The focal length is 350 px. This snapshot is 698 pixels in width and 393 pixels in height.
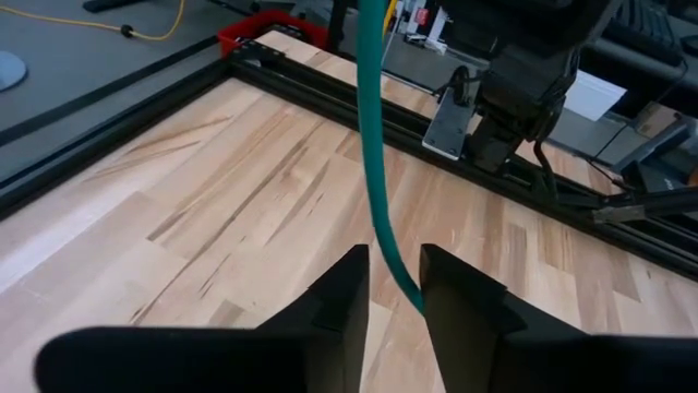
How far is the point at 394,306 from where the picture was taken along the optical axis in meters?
0.31

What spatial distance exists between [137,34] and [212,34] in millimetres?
422

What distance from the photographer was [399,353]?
282mm

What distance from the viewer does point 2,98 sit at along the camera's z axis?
57.44 inches

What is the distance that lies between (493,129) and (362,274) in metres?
0.39

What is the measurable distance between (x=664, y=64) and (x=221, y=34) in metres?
1.90

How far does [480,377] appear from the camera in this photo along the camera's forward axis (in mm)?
61

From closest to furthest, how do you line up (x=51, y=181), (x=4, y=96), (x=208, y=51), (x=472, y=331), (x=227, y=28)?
(x=472, y=331) < (x=51, y=181) < (x=4, y=96) < (x=227, y=28) < (x=208, y=51)

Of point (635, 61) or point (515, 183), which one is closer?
point (515, 183)

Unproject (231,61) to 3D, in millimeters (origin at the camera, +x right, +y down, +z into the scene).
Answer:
(-167, -191, 485)

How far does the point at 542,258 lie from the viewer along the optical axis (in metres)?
0.40

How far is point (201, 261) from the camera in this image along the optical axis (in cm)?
29.5

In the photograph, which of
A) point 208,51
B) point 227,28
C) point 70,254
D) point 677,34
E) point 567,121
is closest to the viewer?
point 70,254

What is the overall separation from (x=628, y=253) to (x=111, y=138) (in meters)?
0.60

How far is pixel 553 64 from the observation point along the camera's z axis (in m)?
0.35

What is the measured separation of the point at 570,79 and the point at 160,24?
2.51 meters

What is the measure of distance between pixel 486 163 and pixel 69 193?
1.446ft

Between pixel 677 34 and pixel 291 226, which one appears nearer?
pixel 291 226

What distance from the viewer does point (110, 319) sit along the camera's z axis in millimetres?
248

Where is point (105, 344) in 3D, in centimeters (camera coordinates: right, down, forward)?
(-2.5, 1.4, 3.5)

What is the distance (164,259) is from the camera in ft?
0.95

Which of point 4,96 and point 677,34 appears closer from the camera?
point 677,34

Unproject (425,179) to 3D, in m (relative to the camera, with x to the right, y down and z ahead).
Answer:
(0.092, -0.026, 0.442)
